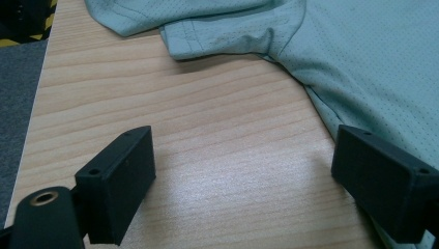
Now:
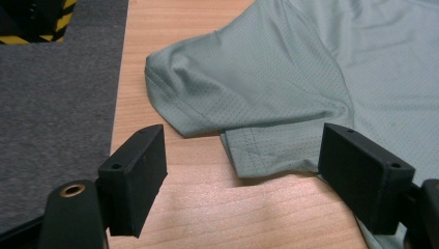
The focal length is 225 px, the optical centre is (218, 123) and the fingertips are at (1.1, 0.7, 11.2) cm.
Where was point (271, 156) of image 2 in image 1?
[210, 39]
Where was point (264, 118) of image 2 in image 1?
[204, 8]
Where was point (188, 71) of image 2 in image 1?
out of view
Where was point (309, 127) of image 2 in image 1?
[256, 16]
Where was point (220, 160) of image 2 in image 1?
[158, 53]
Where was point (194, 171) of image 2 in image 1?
[130, 65]
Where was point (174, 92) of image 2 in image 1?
out of view
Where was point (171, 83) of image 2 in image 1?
out of view
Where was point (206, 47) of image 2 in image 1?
out of view
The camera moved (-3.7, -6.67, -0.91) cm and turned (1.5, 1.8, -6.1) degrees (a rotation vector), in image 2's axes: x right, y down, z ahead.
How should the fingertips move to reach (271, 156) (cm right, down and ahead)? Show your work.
In image 1: (210, 39)
Lens distortion: small
Without the rotation = (210, 39) rotated by (-1.5, -1.8, 6.1) degrees = (212, 45)
Shift in y = 45 − 156 = -111 px
Pixels from centre = 45 − 123 = -78 px
Depth = (focal length × move down − pixels from centre × move ahead) ÷ shift = (225 × (-6.67) − (-78) × (-0.91)) ÷ (-111) = (-1500.75 − 70.98) ÷ (-111) = -1571.73 ÷ (-111) = 14.2 cm
Right of the camera = (x − centre x) × depth ÷ focal length = (271 − 218) × 14.2 ÷ 225 = 3.3 cm
Down from the camera = (y − centre y) × depth ÷ focal length = (156 − 123) × 14.2 ÷ 225 = 2.1 cm
Offset = (right, down, depth) − fingertips = (3.3, 2.1, 14.2) − (1.1, 0.7, 11.2) = (2.2, 1.4, 3.0) cm
If I closed now, would that point be between the fingertips? no
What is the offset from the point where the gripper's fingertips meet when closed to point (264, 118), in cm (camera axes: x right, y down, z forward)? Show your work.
In image 1: (204, 8)
Lens distortion: small
Without the rotation = (204, 8) rotated by (-1.5, -1.8, 6.1) degrees = (209, 14)
Shift in y = 14 − 118 = -104 px
Pixels from centre = 14 − 123 = -109 px
Depth = (focal length × move down − pixels from centre × move ahead) ÷ shift = (225 × (-6.67) − (-109) × (-0.91)) ÷ (-104) = (-1500.75 − 99.19) ÷ (-104) = -1599.94 ÷ (-104) = 15.4 cm
Right of the camera = (x − centre x) × depth ÷ focal length = (264 − 218) × 15.4 ÷ 225 = 3.1 cm
Down from the camera = (y − centre y) × depth ÷ focal length = (118 − 123) × 15.4 ÷ 225 = -0.3 cm
Offset = (right, down, depth) − fingertips = (3.1, -0.3, 15.4) − (1.1, 0.7, 11.2) = (2.0, -1.0, 4.2) cm
If I closed now, would that point be between the fingertips? no
